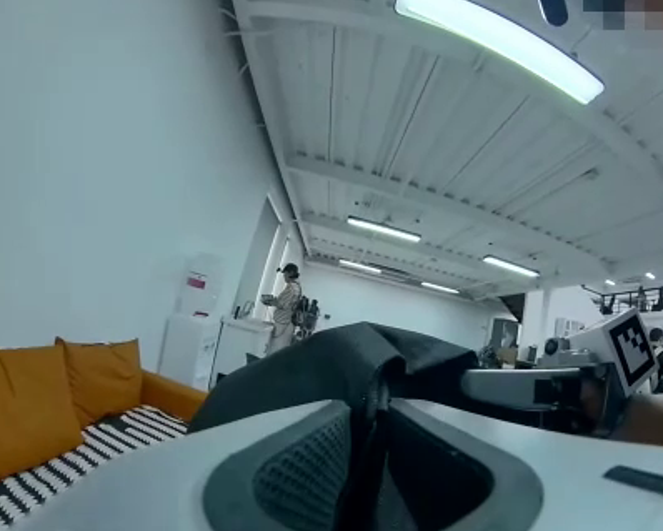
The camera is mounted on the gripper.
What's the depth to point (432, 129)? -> 200.4 centimetres
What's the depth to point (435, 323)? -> 559.9 centimetres
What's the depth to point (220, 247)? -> 235.6 centimetres
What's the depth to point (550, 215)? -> 250.7 centimetres
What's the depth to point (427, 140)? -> 217.4 centimetres
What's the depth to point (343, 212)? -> 440.1 centimetres
